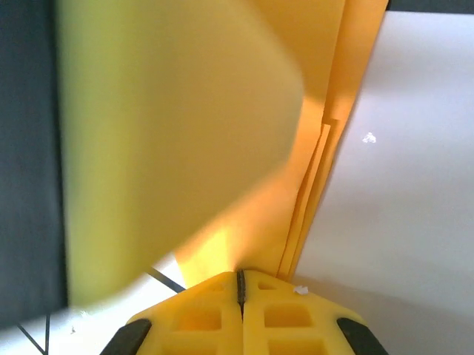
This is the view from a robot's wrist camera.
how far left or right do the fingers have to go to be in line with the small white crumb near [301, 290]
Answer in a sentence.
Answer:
The off-center distance of the small white crumb near [301, 290] from the gripper centerline is 15 millimeters to the right.
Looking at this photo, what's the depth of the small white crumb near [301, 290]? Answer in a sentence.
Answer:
The small white crumb near [301, 290] has a depth from the camera of 74 millimeters.
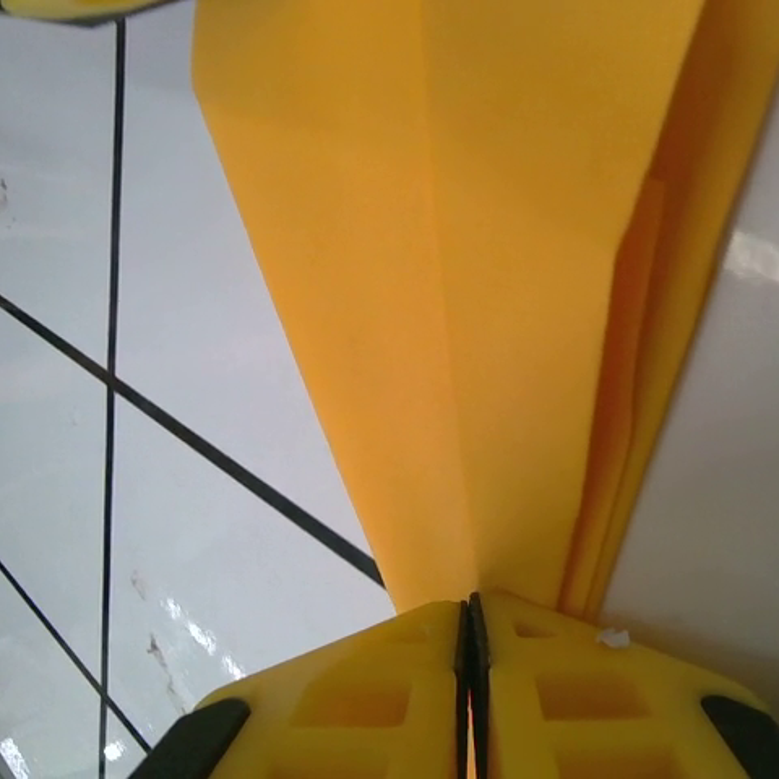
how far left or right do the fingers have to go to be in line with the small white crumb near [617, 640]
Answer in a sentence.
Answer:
The off-center distance of the small white crumb near [617, 640] from the gripper centerline is 17 millimeters to the right.
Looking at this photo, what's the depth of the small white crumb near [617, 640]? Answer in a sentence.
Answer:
The small white crumb near [617, 640] has a depth from the camera of 75 millimeters.
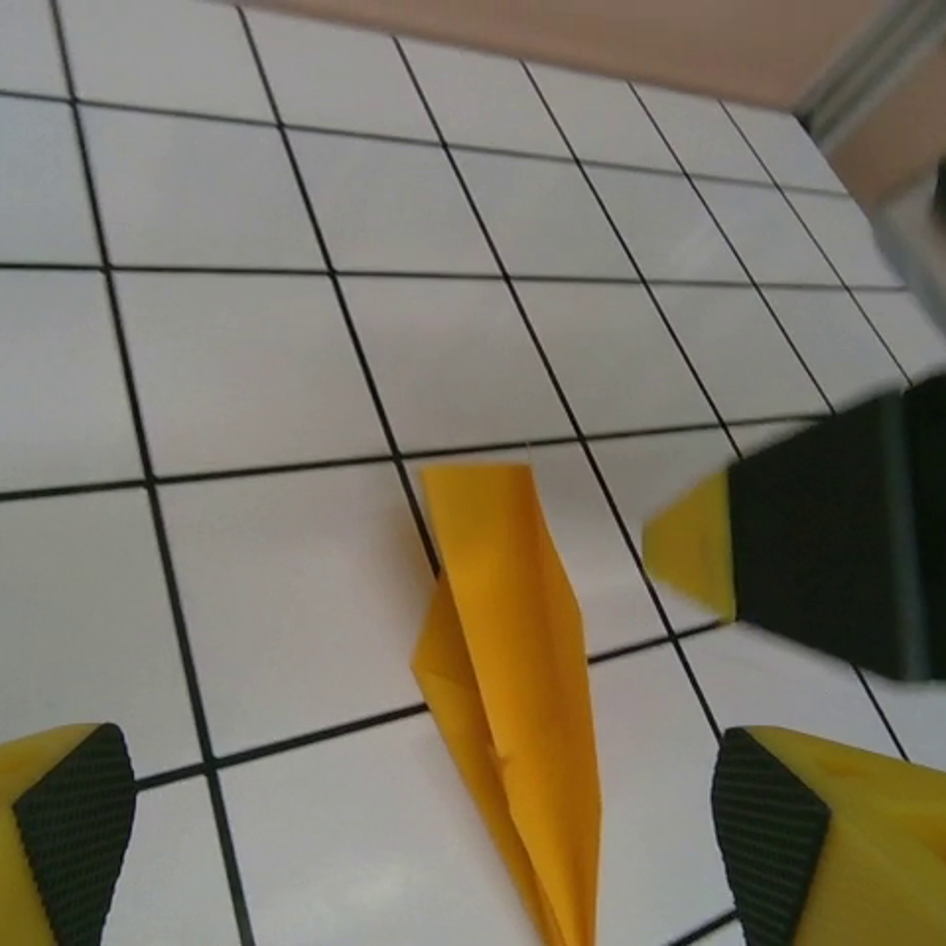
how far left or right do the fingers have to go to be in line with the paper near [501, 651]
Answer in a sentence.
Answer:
The off-center distance of the paper near [501, 651] from the gripper centerline is 28 millimeters to the right.
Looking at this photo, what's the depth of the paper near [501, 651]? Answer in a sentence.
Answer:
The paper near [501, 651] has a depth from the camera of 266 millimeters.
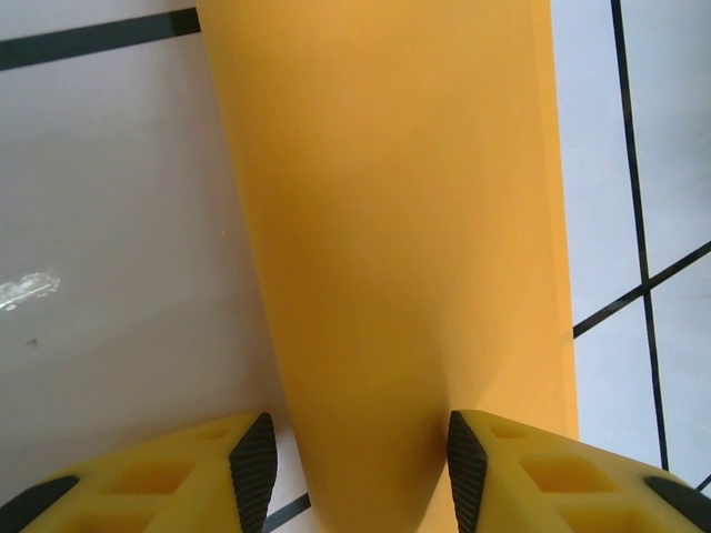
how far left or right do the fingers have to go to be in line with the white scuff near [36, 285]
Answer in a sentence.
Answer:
The off-center distance of the white scuff near [36, 285] from the gripper centerline is 54 millimeters to the left.
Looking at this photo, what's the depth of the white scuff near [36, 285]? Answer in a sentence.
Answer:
The white scuff near [36, 285] has a depth from the camera of 72 millimeters.
